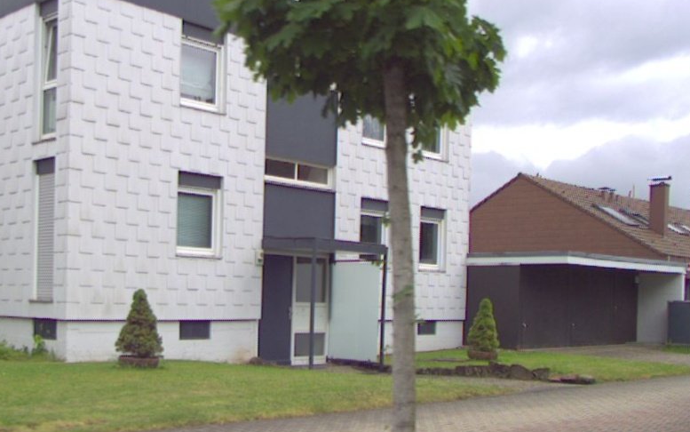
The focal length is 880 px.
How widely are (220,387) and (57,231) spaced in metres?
5.34

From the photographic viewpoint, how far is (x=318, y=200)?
19.7 meters

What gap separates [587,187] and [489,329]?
23.1 metres

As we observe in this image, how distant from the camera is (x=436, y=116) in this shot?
4975 mm

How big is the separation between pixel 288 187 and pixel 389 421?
31.6ft

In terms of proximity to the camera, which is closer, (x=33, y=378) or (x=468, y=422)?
(x=468, y=422)

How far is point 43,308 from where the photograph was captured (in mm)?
14848

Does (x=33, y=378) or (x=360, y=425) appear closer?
(x=360, y=425)

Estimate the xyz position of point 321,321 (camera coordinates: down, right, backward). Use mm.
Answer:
(2256, -528, -19778)

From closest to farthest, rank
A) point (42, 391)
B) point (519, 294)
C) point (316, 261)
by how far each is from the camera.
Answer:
point (42, 391) → point (316, 261) → point (519, 294)

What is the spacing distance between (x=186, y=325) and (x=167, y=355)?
75 cm

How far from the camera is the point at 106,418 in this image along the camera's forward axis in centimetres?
861

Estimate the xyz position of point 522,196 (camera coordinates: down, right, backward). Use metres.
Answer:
(-0.73, 7.26, -39.46)

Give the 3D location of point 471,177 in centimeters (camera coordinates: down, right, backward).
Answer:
(-92, 322, -2442)

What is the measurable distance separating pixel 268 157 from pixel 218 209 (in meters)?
4.20

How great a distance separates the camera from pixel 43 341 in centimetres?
1473

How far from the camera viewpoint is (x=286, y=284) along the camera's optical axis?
18955 millimetres

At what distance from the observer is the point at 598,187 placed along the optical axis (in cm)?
4252

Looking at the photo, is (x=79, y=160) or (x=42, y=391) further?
(x=79, y=160)

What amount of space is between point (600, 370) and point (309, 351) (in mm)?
6291

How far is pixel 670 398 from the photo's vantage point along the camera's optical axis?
13.8 metres

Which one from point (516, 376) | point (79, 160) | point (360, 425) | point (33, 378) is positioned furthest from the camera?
point (516, 376)

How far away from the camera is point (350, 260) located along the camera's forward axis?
65.0 ft
